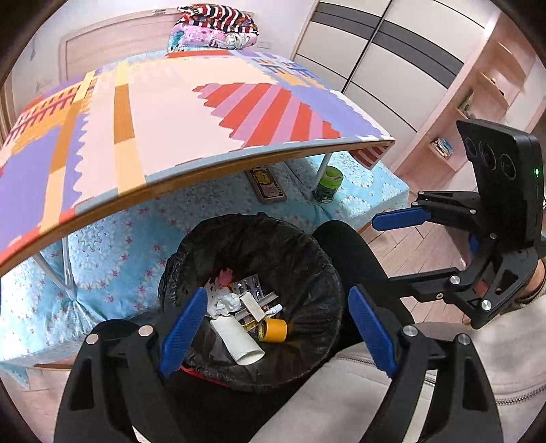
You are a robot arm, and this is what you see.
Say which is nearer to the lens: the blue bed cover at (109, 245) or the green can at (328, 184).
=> The blue bed cover sits closer.
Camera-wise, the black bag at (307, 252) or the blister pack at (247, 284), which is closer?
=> The black bag, by the look of it.
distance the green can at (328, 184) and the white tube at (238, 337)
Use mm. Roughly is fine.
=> The distance is about 425 mm.
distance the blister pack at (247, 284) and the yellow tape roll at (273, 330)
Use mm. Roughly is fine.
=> It's about 97 mm.
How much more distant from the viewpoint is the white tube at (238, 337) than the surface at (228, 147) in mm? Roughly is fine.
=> Close to 112 mm.
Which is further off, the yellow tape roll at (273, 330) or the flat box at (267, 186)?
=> Farther: the flat box
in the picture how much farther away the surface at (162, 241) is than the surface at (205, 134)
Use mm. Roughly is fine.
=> by 179 mm
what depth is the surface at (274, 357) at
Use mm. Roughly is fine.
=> 284 mm.
